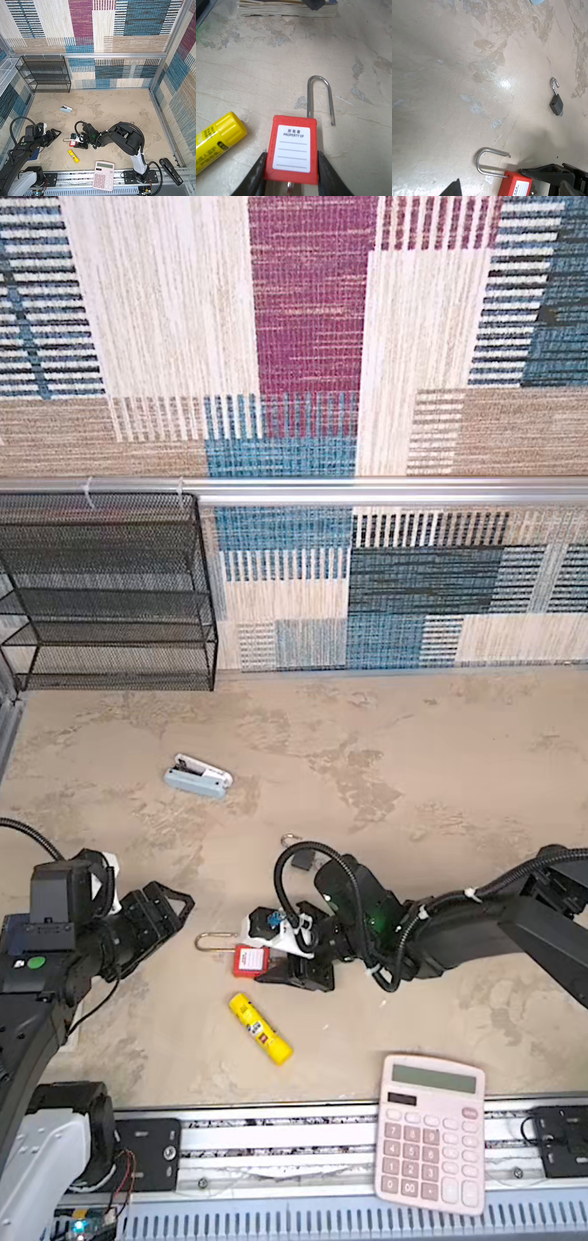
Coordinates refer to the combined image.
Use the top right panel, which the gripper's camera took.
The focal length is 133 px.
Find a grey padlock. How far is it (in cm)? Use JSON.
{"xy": [556, 104], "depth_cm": 26.4}
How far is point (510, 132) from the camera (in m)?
0.204
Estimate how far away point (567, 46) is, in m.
0.308
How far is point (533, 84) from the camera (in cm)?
23.3
